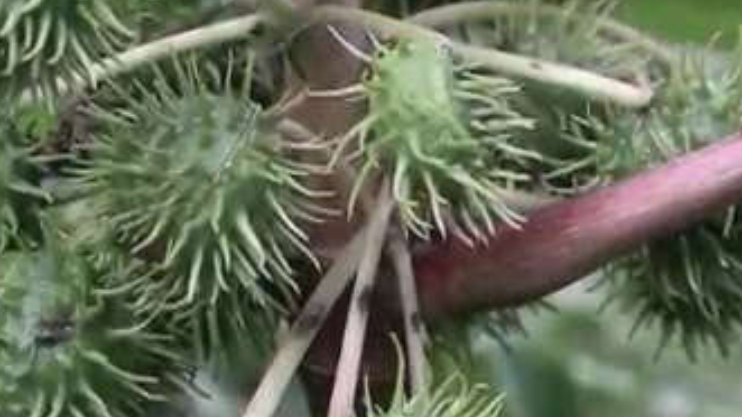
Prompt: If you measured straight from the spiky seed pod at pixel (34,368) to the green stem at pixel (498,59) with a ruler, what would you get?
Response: 5 centimeters

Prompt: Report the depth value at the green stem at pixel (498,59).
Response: 26 centimeters

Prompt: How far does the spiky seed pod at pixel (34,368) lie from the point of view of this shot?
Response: 26 centimeters

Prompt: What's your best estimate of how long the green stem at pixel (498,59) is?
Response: 3 centimeters

